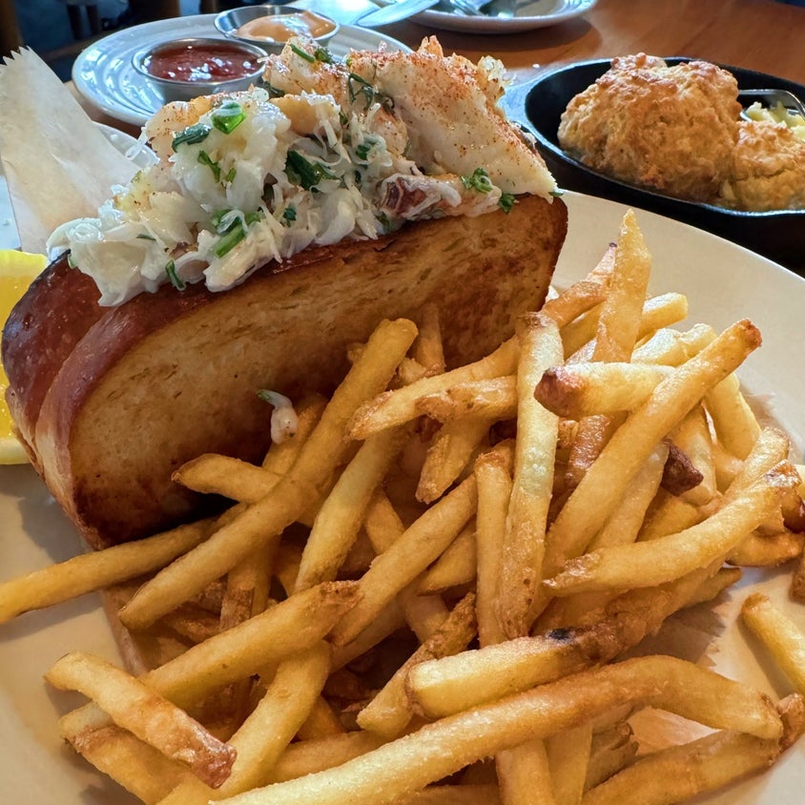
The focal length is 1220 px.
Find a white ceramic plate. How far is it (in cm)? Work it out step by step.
Location: (138, 94)
Edge pixels: (72, 77), (404, 46)
Apparent size = sqrt((404 - 72)**2 + (77 - 46)**2) = 333 px
Actual size ~ 14.8 cm
Depth = focal length * actual size / apparent size = 1220 * 14.8 / 333 = 54.2 cm
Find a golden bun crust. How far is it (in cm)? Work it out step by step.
Location: (243, 349)
Edge pixels: (22, 437), (564, 231)
Apparent size = sqrt((564 - 22)**2 + (437 - 231)**2) = 580 px
Actual size ~ 15.2 cm
Depth = focal length * actual size / apparent size = 1220 * 15.2 / 580 = 32.0 cm
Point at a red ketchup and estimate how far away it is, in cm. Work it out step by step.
Location: (200, 62)
Edge pixels: (144, 63), (257, 61)
Apparent size = sqrt((257 - 144)**2 + (63 - 61)**2) = 113 px
Actual size ~ 4.9 cm
Depth = focal length * actual size / apparent size = 1220 * 4.9 / 113 = 52.9 cm
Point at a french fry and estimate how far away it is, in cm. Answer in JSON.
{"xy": [431, 762], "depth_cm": 24.8}
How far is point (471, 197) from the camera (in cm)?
33.3
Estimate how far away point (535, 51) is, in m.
0.624
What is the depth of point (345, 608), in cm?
27.6
